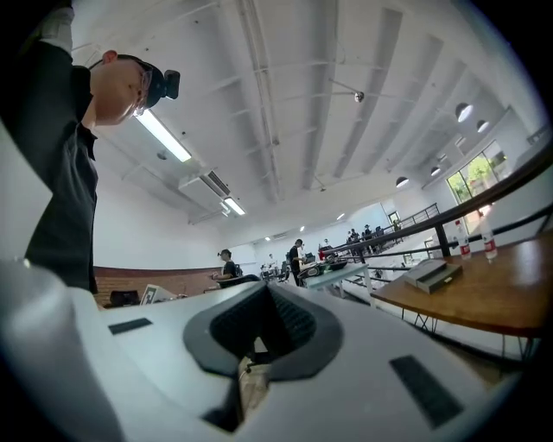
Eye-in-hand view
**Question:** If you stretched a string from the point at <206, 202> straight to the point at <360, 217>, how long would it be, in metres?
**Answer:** 6.873 metres

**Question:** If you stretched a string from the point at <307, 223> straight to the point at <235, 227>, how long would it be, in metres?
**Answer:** 3.176 metres

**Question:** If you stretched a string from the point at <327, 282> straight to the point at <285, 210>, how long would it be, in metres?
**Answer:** 4.283 metres

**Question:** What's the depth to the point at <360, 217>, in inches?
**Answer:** 235.2 inches

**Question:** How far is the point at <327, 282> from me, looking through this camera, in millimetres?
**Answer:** 1538 millimetres

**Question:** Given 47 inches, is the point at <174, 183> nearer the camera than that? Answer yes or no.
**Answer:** No

